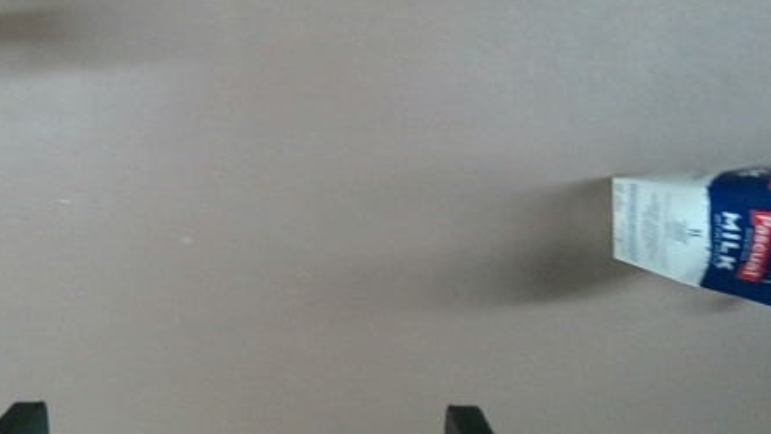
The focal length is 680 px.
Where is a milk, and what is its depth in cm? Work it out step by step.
Pixel: (735, 233)
Endpoints: (724, 170), (724, 294)
Apparent size = 294 − 170 = 124 px
Physical size ≈ 8.5 cm
Depth = focal length × physical size / apparent size = 680 × 8.5 / 124 = 46.6 cm
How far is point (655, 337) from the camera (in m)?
0.586
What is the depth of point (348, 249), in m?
0.563
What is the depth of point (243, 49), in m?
0.543
